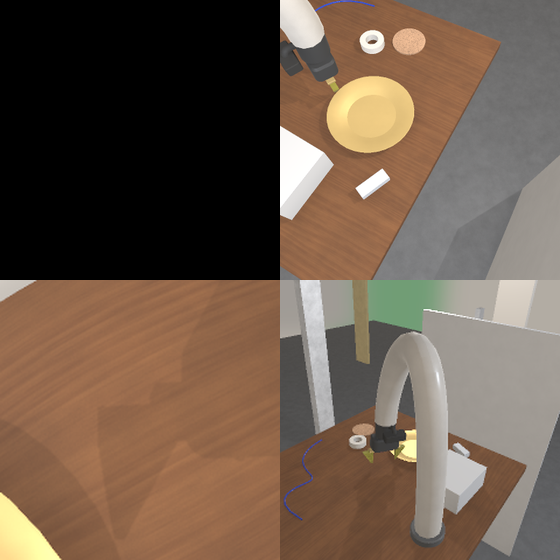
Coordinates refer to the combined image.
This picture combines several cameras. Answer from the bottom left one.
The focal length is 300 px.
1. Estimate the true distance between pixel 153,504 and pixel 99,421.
4.4 centimeters or so.
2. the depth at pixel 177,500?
12.5 centimeters from the camera.
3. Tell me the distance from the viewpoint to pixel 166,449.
Looks like 12.8 centimeters.
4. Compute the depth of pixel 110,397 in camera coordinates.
About 13.2 centimeters from the camera.
